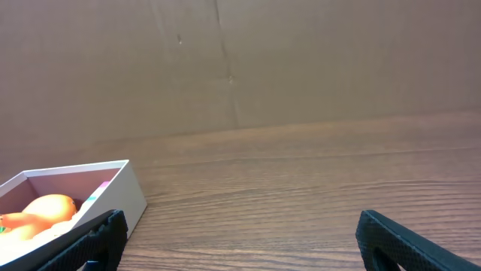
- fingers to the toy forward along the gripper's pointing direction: 20 cm
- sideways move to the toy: 28 cm to the left
